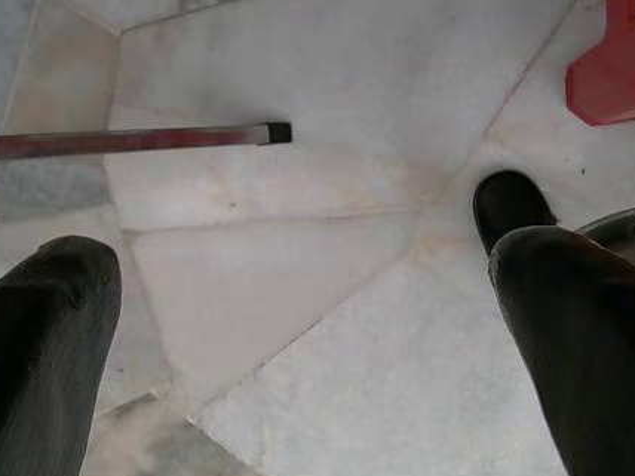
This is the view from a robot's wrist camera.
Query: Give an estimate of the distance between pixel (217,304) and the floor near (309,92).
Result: Approximately 0.267 meters.
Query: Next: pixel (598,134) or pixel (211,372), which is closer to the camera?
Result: Pixel (598,134).
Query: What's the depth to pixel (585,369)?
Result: Approximately 0.080 meters.
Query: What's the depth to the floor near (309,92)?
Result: Approximately 0.656 meters.
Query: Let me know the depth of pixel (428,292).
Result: Approximately 0.668 meters.
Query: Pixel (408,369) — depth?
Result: Approximately 0.685 meters.
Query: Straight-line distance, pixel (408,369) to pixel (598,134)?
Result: Approximately 0.314 meters.
